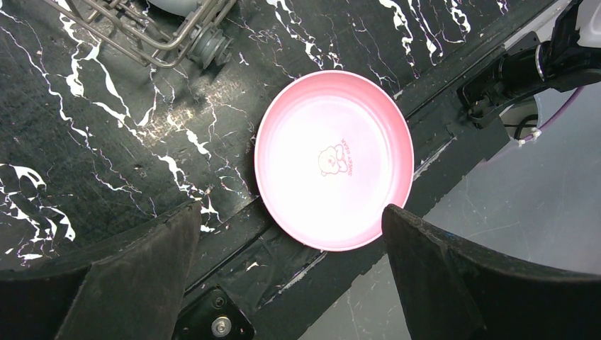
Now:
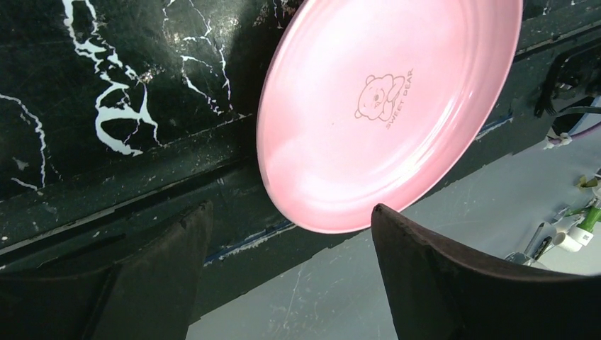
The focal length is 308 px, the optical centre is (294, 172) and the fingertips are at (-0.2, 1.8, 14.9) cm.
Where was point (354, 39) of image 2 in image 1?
[296, 138]
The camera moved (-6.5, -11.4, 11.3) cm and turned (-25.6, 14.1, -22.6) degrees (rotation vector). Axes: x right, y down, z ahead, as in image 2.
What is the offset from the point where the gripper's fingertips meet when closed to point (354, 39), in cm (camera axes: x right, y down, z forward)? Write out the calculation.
Match in image 1: (296, 138)
Lens distortion: small
Corrected for the turn = (296, 138) rotated by (25.6, -14.1, 22.6) degrees = (260, -32)
Disparity in x = 260 − 354 = -94 px
Pixels from centre = 260 − 294 = -34 px
Depth = (focal length × move right − pixels from centre × move ahead) ÷ disparity = (308 × (-6.5) − (-34) × 11.3) ÷ (-94) = (-2002 − (-384.2)) ÷ (-94) = -1617.8 ÷ (-94) = 17.2 cm
Right of the camera = (x − centre x) × depth ÷ focal length = (354 − 294) × 17.2 ÷ 308 = 3.4 cm
Down from the camera = (y − centre y) × depth ÷ focal length = (39 − 172) × 17.2 ÷ 308 = -7.4 cm
Offset = (right, down, depth) − fingertips = (3.4, -7.4, 17.2) − (-0.2, 1.8, 14.9) = (3.6, -9.2, 2.3) cm
Would closing now pinch that exact spot? no
